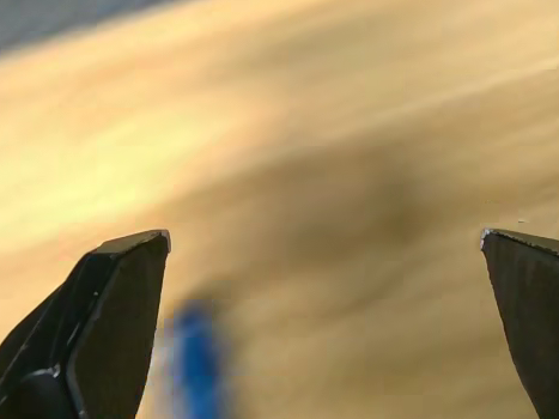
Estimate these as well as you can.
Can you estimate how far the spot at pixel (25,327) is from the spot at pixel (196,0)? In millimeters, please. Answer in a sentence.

The vector from the spot at pixel (196,0) to the spot at pixel (25,327) has a length of 231 mm.

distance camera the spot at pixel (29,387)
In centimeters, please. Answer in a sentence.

The z-distance from the camera to the spot at pixel (29,387) is 5.9 cm.

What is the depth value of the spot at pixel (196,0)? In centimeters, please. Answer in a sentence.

In camera coordinates, the spot at pixel (196,0) has a depth of 25.7 cm.

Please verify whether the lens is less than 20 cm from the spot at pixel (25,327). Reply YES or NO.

YES

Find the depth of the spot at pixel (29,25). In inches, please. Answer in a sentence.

The spot at pixel (29,25) appears at a camera distance of 10.6 in.

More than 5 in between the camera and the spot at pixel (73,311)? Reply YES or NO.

NO

